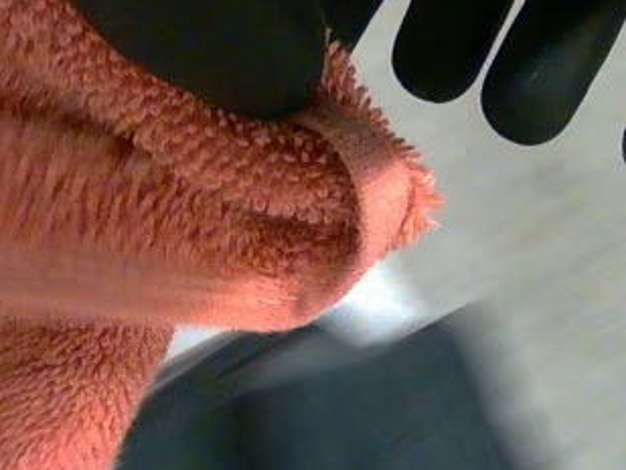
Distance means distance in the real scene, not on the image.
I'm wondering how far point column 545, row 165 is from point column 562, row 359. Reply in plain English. Roughly 6 inches in a straight line.
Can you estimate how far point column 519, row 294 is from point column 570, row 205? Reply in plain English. Close to 3 inches.
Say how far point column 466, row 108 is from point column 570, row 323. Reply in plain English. I get 7 inches.
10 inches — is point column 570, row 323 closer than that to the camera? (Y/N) N.
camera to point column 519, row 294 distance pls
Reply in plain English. Somewhere near 24 inches.
